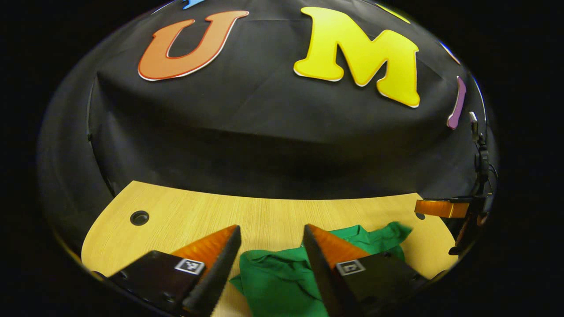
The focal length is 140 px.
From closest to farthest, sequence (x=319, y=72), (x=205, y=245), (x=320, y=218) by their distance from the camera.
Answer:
(x=205, y=245)
(x=319, y=72)
(x=320, y=218)

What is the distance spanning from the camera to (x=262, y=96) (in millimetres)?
200

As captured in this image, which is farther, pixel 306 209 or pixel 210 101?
pixel 306 209

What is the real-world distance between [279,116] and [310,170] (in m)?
0.14

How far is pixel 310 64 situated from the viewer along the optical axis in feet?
0.55

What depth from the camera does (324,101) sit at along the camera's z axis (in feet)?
0.68

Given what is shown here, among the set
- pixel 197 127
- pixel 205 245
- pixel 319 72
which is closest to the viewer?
pixel 205 245

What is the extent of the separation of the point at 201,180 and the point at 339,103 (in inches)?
13.26

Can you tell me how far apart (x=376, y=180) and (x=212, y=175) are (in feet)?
1.39

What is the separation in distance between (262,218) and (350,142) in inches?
9.51

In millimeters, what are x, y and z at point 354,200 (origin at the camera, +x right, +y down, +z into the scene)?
(183, 111, 307)

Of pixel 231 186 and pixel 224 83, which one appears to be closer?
pixel 224 83

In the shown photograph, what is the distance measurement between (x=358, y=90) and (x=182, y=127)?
33.1cm

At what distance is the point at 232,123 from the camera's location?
0.722ft

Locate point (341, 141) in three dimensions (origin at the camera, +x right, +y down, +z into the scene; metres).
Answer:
(0.116, -0.042, 0.250)

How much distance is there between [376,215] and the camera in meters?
0.26

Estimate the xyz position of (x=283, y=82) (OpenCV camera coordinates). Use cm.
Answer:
(0.5, -14.0, 18.9)

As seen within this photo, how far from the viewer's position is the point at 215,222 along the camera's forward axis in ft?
0.73

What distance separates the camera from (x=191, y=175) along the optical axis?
0.28 meters

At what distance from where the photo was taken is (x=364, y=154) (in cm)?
27.2

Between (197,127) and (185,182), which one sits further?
(185,182)

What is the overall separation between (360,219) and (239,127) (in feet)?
1.05

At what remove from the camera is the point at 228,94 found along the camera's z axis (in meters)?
0.19
